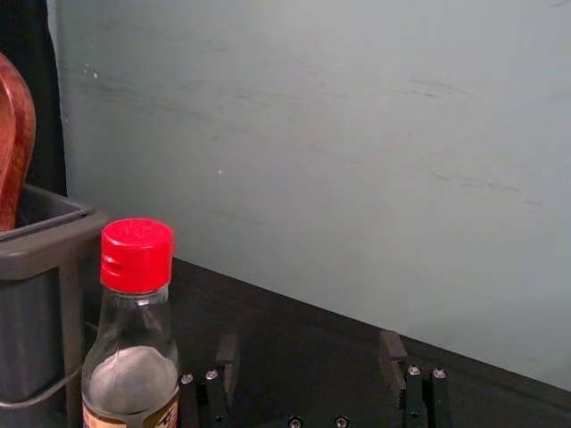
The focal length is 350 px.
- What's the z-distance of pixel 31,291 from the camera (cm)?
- Its depth is about 15.5 cm.
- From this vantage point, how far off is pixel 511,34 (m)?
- About 0.534 m from the camera.
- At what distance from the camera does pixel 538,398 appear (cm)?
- Looks like 34.2 cm.
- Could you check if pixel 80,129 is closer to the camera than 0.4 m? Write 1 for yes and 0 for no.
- 0
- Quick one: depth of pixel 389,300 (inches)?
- Somewhere near 28.5 in.
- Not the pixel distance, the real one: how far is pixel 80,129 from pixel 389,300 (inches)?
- About 31.4 in.
